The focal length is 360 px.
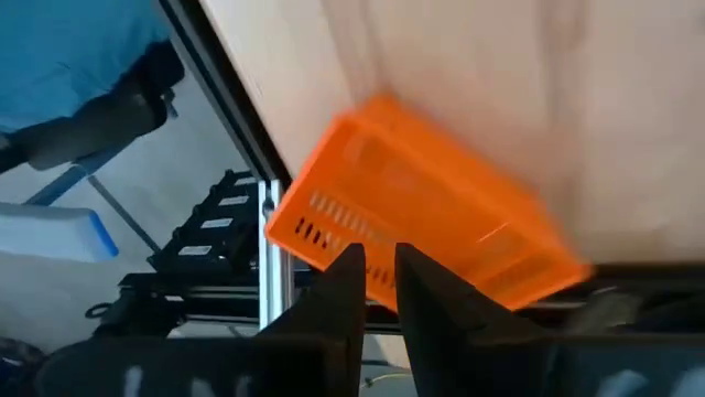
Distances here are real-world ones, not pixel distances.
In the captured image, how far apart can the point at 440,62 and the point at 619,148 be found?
0.085 m

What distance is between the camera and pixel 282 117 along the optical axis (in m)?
0.185

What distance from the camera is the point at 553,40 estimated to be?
0.135 m

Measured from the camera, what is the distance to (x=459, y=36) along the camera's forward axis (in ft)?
0.469

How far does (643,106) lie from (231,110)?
187 millimetres

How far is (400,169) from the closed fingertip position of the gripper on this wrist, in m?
0.083

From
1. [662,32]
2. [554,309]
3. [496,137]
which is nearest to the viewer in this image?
[662,32]

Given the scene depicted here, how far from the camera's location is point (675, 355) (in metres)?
0.036

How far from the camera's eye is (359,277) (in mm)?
81

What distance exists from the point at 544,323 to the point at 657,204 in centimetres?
9.6

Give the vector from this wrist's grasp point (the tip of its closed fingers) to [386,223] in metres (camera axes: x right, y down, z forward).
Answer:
(0.009, -0.005, 0.099)

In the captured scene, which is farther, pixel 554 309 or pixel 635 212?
pixel 554 309

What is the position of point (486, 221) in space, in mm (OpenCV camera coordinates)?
(70, 11, 189)

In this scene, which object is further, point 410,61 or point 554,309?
point 554,309

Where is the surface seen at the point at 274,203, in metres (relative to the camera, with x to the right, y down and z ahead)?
(-0.048, 0.003, 0.221)

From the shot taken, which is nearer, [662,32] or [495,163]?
[662,32]

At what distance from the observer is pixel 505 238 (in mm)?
191

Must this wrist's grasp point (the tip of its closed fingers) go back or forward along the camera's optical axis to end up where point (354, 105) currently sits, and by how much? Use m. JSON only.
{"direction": "forward", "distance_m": 0.062}

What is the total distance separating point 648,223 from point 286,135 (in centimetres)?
18.2

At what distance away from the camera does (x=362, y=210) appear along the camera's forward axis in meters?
0.206

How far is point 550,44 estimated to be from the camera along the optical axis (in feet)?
0.447

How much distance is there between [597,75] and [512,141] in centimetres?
4.0

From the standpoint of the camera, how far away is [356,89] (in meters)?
0.167

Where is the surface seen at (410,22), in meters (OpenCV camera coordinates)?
(0.023, -0.071, 0.144)

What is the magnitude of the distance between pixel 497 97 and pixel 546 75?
2.0cm

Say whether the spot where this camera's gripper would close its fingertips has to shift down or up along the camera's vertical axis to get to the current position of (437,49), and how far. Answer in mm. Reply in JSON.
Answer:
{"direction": "up", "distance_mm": 80}

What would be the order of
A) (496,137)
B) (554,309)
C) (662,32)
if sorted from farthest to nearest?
(554,309)
(496,137)
(662,32)
